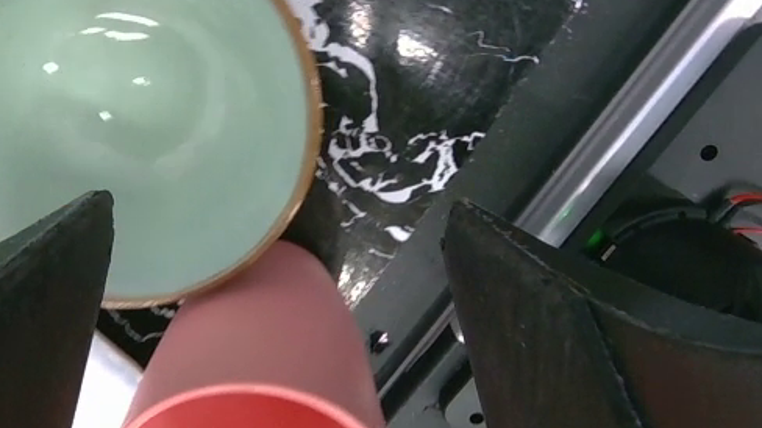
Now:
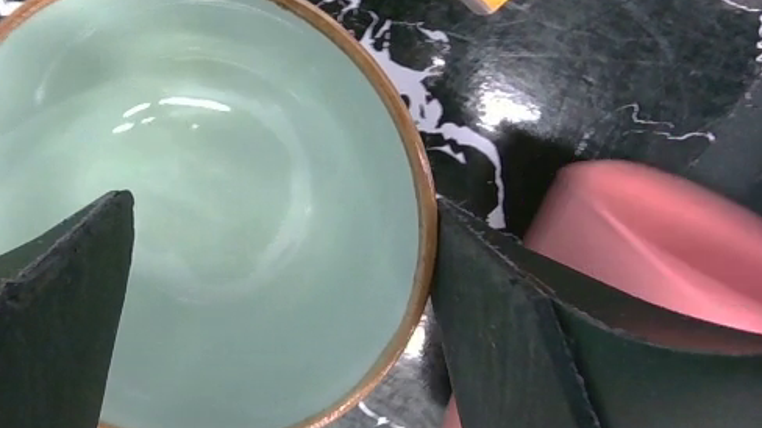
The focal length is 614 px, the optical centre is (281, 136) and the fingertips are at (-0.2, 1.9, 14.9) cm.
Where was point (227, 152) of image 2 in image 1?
[152, 62]
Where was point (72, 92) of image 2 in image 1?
[16, 8]
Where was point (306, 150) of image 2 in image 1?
[220, 62]
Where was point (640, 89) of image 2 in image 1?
[485, 20]
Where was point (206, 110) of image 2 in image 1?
[135, 24]
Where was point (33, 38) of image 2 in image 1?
out of view
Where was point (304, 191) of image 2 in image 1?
[218, 96]
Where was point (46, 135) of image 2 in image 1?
out of view
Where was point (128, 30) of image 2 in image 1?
out of view
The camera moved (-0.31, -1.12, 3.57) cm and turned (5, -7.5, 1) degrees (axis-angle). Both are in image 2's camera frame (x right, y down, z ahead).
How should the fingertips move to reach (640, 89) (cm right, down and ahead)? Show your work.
In image 1: (485, 20)
Lens distortion: small
Without the rotation = (485, 20) rotated by (-5, 7.5, -1) degrees = (574, 66)
Disparity in x = 574 - 640 = -66 px
Pixels from centre = 574 - 281 = 293 px
Depth = (focal length × move right - pixels from centre × move ahead) / disparity = (614 × (-0.31) - 293 × 3.57) / (-66) = (-190.34 - 1046.01) / (-66) = -1236.35 / (-66) = 18.7 cm
Right of the camera ≈ 11.1 cm
Down from the camera ≈ -1.4 cm
Offset = (right, down, depth) - fingertips = (11.1, -1.4, 18.7) - (-0.2, 1.9, 14.9) = (11.3, -3.3, 3.8) cm
Between the fingers? no
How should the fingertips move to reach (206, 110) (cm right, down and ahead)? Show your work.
In image 1: (135, 24)
Lens distortion: small
Without the rotation = (135, 24) rotated by (-5, 7.5, -1) degrees = (218, 82)
Disparity in y = 82 - 110 = -28 px
Pixels from centre = 82 - 136 = -54 px
Depth = (focal length × move down - pixels from centre × move ahead) / disparity = (614 × (-1.12) - (-54) × 3.57) / (-28) = (-687.68 - (-192.78)) / (-28) = -494.9 / (-28) = 17.7 cm
Right of the camera = (x - centre x) × depth / focal length = (206 - 281) × 17.7 / 614 = -2.2 cm
Down from the camera = (y - centre y) × depth / focal length = (110 - 136) × 17.7 / 614 = -0.7 cm
Offset = (right, down, depth) - fingertips = (-2.2, -0.7, 17.7) - (-0.2, 1.9, 14.9) = (-2.0, -2.6, 2.8) cm
Between the fingers? no
